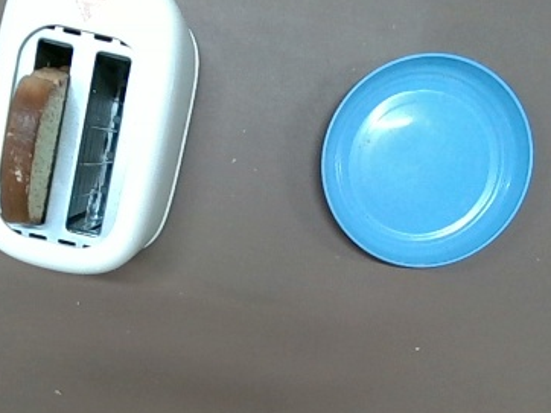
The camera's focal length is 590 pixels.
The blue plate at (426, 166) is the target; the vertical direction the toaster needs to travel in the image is down.
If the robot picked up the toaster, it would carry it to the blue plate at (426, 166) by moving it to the right in the frame.
